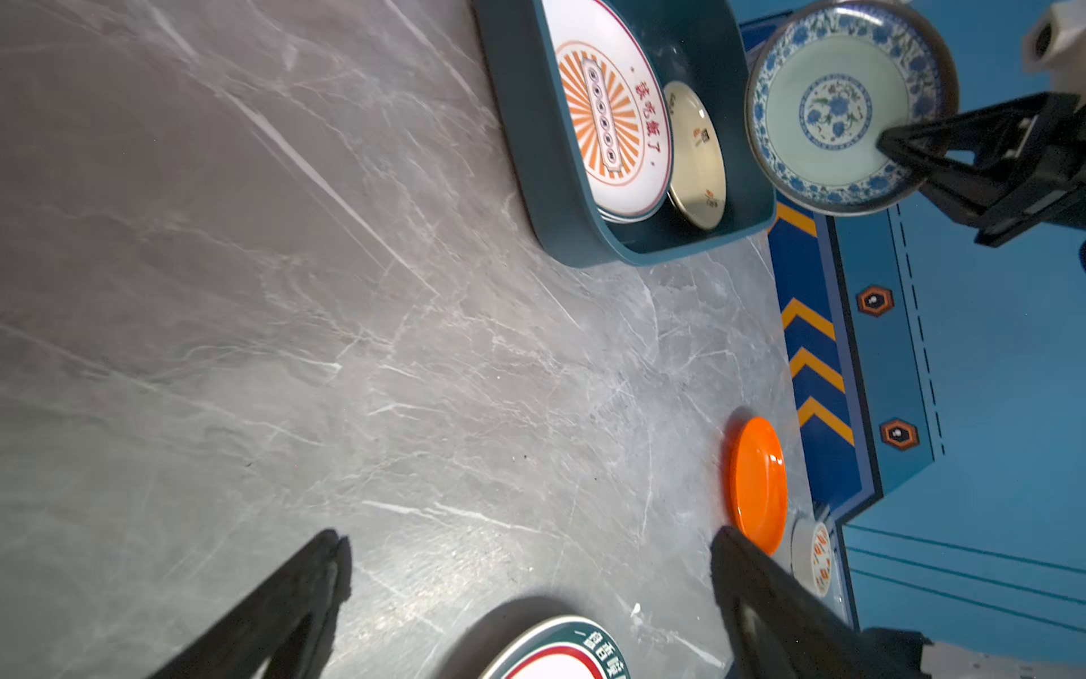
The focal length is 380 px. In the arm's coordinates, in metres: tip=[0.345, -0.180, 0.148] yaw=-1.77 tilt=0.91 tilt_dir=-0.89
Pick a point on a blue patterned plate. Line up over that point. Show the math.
Blue patterned plate: pixel (854, 72)
Spot straight below the gripper: (360, 480)
Gap right in the image ≈ 0.291 m
Gap up in the image ≈ 0.269 m
Image right, in the arm's axes = (cos(yaw), sin(yaw)) = (cos(-1.77), sin(-1.77)) = (-0.198, -0.980)
Image up, in the arm's axes = (-sin(yaw), cos(yaw)) = (0.980, -0.198)
Move = gap right × image right + gap up × image up = 0.291 × (-0.198, -0.980) + 0.269 × (0.980, -0.198) = (0.206, -0.338) m
Target = tip + move = (0.345, -0.180) + (0.206, -0.338) = (0.551, -0.518) m
Length of the move = √(0.206² + (-0.338)²) = 0.396 m
Lined up to begin with (within 0.02 m)? 0.396 ≥ 0.02, so no
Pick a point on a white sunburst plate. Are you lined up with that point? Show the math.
White sunburst plate: pixel (608, 78)
Spot straight below the gripper: (360, 480)
Gap right in the image ≈ 0.174 m
Gap up in the image ≈ 0.297 m
Image right, in the arm's axes = (cos(yaw), sin(yaw)) = (cos(-1.77), sin(-1.77)) = (-0.198, -0.980)
Image up, in the arm's axes = (-sin(yaw), cos(yaw)) = (0.980, -0.198)
Move = gap right × image right + gap up × image up = 0.174 × (-0.198, -0.980) + 0.297 × (0.980, -0.198) = (0.257, -0.229) m
Target = tip + move = (0.345, -0.180) + (0.257, -0.229) = (0.602, -0.409) m
Length of the move = √(0.257² + (-0.229)²) = 0.344 m
Lined up (within 0.02 m)? 0.344 ≥ 0.02, so no
